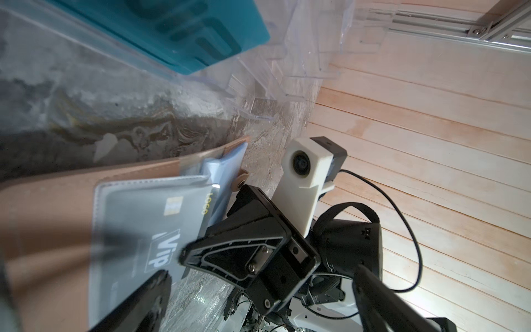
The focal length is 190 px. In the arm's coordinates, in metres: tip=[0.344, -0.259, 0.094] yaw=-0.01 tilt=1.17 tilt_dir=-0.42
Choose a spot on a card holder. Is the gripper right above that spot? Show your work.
Card holder: at (43, 215)
Spot straight below the gripper: (164, 223)
Offset right in the picture: about -0.026 m
Offset up in the picture: about 0.047 m
Picture right, in the arm's axes = (cos(yaw), sin(yaw)) = (cos(-0.01), sin(-0.01)) = (1.000, -0.010)
Picture up, in the arm's axes = (-sin(yaw), cos(yaw)) = (0.010, 1.000)
Move = offset right * picture right + offset up * picture up = -0.026 * (1.000, -0.010) + 0.047 * (0.010, 1.000) = (-0.026, 0.047) m
Target = tip + move = (0.344, -0.259) + (-0.026, 0.047) = (0.318, -0.212) m
Length of the move = sqrt((-0.026)^2 + 0.047^2) = 0.054 m
Lined up (within 0.02 m)? 0.054 >= 0.02, so no
